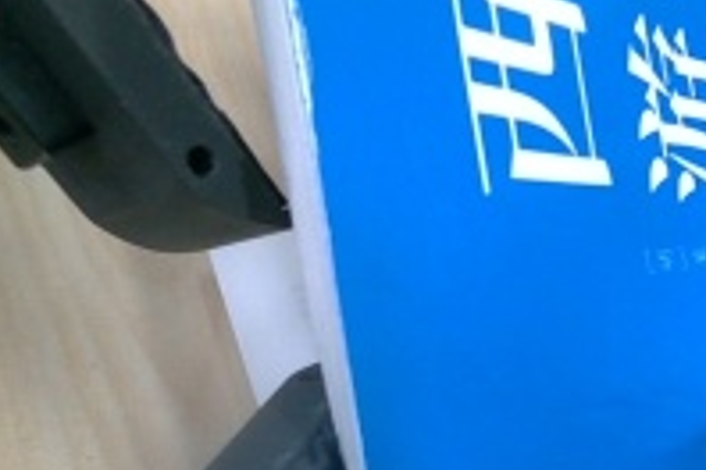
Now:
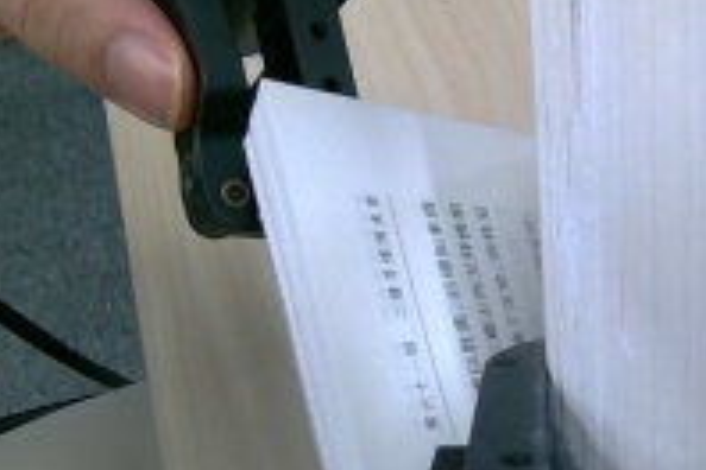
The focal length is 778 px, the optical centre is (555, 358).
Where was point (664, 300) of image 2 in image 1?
moved
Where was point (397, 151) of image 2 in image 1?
moved
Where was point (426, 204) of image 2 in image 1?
moved
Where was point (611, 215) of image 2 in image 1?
moved
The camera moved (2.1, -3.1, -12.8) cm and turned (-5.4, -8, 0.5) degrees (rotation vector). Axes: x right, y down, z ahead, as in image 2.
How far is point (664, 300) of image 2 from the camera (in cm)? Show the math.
In image 1: it moved, so can't triangulate
Depth by eye ≈ 8.4 cm
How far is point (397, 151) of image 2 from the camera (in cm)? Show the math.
In image 1: it moved, so can't triangulate
Depth by eye ≈ 14.9 cm
